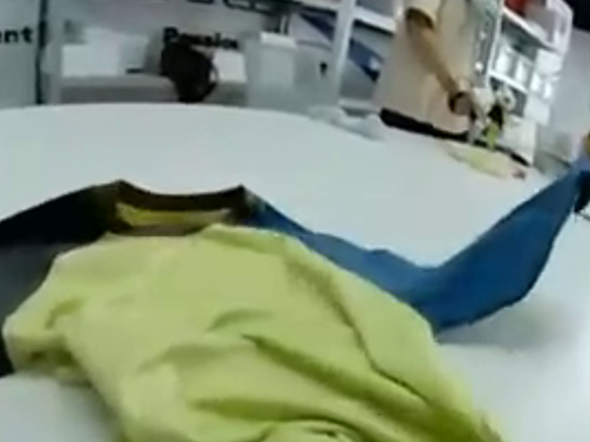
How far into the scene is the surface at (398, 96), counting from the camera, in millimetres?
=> 1559
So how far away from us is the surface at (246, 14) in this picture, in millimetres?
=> 2813
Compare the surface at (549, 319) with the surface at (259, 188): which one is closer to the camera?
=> surface at (549, 319)
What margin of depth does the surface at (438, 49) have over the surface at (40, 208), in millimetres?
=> 1137
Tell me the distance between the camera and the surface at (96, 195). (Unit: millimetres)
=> 339
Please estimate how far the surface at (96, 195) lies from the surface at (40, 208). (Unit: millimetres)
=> 44
